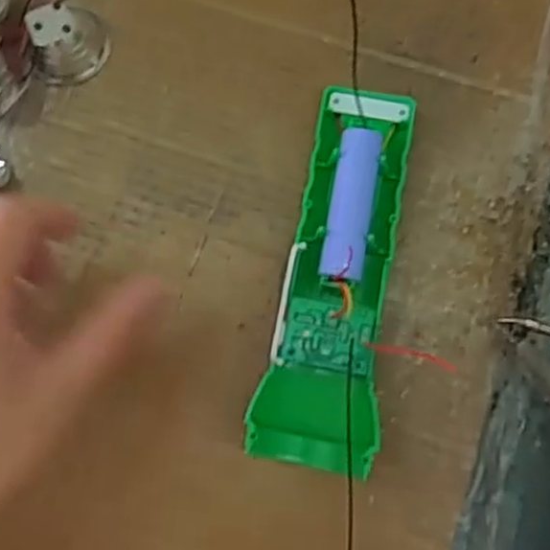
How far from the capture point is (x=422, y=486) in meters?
0.33

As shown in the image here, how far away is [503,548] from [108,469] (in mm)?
167

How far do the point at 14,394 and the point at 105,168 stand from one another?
130 mm

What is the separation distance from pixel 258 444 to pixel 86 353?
0.08 metres

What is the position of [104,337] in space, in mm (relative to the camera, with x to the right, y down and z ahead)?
(-62, 22, 280)

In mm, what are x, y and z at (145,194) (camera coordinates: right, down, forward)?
(-61, -38, 348)

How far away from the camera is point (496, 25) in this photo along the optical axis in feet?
1.12

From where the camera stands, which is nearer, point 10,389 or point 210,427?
point 10,389

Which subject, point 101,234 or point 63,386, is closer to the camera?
point 63,386

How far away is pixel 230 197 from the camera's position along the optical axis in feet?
1.14

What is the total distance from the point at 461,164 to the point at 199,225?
0.12m

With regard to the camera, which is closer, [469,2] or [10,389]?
[10,389]

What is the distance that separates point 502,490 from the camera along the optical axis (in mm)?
328

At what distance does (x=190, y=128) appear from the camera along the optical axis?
35.1 cm

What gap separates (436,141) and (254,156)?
0.278ft

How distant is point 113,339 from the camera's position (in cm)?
28.3

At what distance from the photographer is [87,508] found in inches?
13.14

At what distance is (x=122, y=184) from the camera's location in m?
0.35

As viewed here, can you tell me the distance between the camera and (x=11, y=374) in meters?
0.25

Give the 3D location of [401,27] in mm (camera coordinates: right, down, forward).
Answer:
(61, -119, 347)

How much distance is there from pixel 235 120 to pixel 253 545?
0.607ft
